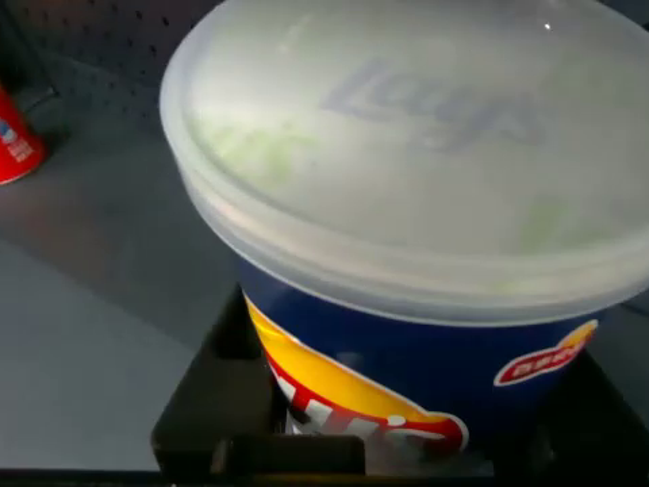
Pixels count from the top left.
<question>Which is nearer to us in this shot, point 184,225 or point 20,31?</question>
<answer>Point 184,225</answer>
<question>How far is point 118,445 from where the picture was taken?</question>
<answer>9.5 in</answer>
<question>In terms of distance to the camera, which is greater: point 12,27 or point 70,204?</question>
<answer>Point 12,27</answer>
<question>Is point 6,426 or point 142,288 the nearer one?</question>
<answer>Point 6,426</answer>
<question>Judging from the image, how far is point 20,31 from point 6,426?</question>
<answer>14.6 in</answer>
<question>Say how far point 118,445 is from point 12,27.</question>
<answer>16.1 in</answer>
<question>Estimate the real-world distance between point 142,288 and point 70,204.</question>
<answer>4.6 in</answer>
